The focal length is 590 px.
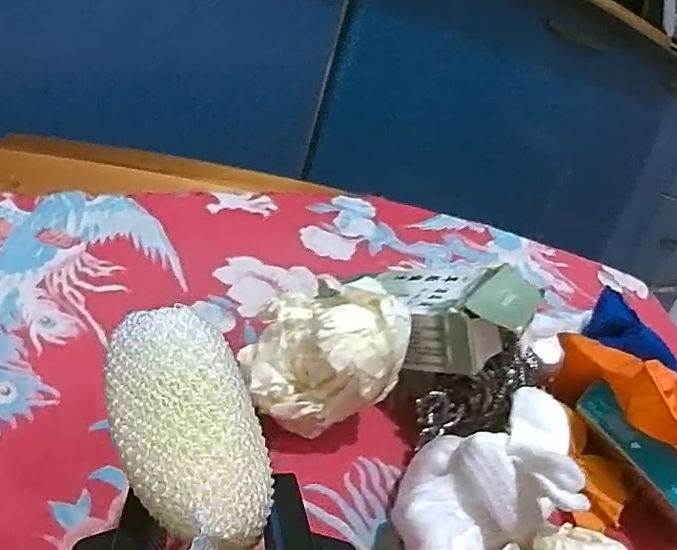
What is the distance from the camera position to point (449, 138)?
744 mm

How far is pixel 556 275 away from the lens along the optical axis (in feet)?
1.46

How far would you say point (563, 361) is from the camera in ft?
0.88

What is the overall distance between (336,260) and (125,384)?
0.874 feet

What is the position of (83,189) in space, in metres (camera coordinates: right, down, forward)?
(-0.162, -0.059, 0.353)

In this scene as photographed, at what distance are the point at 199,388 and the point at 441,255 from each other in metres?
0.33

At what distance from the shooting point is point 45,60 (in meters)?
0.46

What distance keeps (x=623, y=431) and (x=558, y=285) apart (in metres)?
0.21

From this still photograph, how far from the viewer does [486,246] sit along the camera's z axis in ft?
1.47

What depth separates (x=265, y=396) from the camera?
204 millimetres

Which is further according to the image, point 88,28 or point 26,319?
point 88,28

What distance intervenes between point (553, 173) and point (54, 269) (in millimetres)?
801

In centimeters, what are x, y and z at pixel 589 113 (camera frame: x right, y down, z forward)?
(40.4, -25.6, 84.9)

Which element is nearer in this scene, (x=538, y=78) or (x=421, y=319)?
(x=421, y=319)

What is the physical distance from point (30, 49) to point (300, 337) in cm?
41.5

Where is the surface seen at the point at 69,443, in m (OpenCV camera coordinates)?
(-0.096, 0.061, 0.190)

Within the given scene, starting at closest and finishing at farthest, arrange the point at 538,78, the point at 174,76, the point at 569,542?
1. the point at 569,542
2. the point at 174,76
3. the point at 538,78

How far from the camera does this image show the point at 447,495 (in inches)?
7.00

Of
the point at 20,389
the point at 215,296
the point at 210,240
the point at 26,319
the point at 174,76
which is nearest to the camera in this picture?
the point at 20,389

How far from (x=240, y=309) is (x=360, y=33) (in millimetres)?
425

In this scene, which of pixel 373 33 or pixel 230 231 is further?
pixel 373 33

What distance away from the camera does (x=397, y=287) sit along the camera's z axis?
269 mm

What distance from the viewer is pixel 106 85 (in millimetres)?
502
